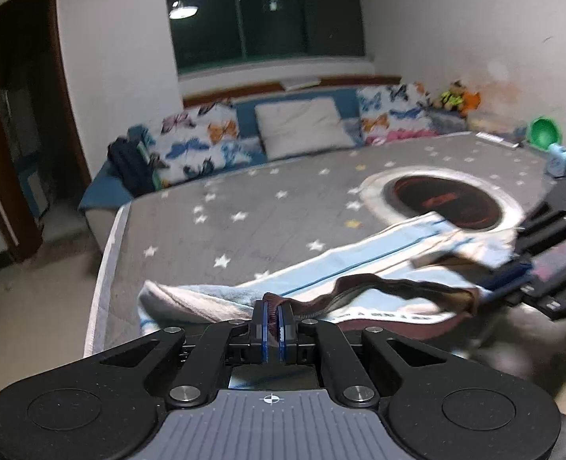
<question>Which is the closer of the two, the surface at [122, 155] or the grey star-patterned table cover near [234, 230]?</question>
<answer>grey star-patterned table cover near [234, 230]</answer>
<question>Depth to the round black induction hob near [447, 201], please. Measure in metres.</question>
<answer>0.48</answer>
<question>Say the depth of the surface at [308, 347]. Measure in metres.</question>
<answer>0.09</answer>
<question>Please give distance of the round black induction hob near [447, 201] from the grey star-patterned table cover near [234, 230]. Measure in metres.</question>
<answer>0.38</answer>
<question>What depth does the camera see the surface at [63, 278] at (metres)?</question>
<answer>1.57</answer>
